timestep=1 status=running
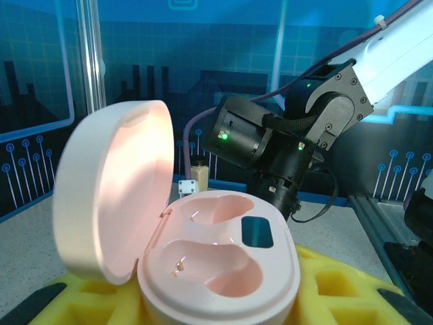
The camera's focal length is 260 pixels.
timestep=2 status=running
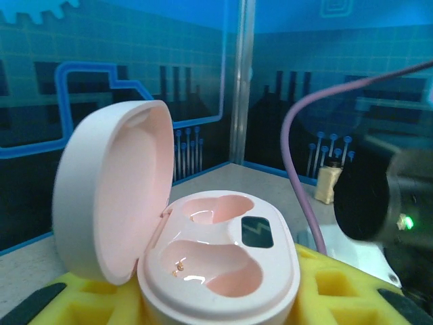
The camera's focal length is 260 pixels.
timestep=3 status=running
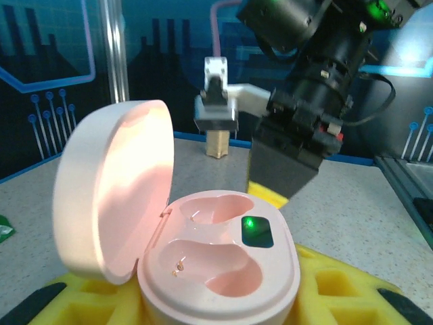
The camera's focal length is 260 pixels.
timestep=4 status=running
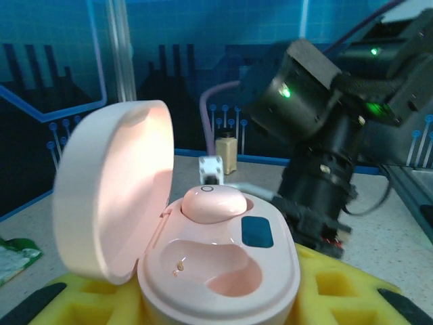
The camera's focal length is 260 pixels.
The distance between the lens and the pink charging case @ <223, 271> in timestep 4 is 0.065 metres.
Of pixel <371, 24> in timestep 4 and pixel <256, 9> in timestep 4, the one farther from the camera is pixel <256, 9> in timestep 4.
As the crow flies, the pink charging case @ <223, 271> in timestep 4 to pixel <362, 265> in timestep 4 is 0.369 metres.
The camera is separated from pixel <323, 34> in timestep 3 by 0.236 metres.
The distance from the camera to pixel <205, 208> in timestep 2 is 0.092 metres.
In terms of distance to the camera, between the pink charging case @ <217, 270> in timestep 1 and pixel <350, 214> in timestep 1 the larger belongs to pixel <350, 214> in timestep 1.
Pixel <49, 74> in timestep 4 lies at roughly 0.574 metres from the camera.
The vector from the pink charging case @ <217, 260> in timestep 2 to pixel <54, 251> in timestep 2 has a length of 0.462 metres.
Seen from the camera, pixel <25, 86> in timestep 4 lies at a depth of 0.525 metres.
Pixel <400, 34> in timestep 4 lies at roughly 0.211 metres from the camera.
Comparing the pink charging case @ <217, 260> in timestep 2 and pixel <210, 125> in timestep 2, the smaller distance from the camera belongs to the pink charging case @ <217, 260> in timestep 2.
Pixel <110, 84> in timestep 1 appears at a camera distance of 0.750 metres.
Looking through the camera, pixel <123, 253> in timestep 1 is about 0.062 metres away.
